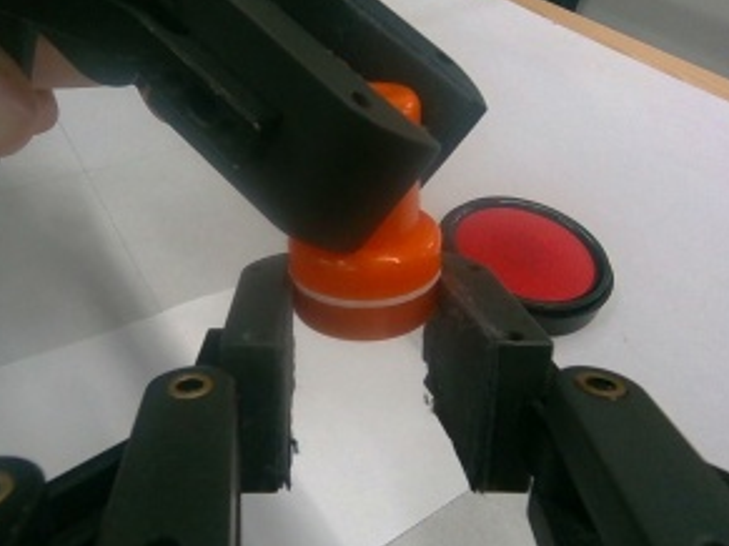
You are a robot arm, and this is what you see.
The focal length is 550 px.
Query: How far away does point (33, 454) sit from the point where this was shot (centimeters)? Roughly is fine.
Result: About 15 centimeters
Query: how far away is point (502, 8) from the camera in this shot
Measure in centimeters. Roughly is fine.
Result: About 46 centimeters
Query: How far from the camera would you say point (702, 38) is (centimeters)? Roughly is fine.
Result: About 149 centimeters
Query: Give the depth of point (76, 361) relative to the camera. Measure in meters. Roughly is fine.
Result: About 0.17 meters
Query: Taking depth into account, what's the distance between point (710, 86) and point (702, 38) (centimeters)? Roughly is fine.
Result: About 131 centimeters
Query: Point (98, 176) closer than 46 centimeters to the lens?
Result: Yes
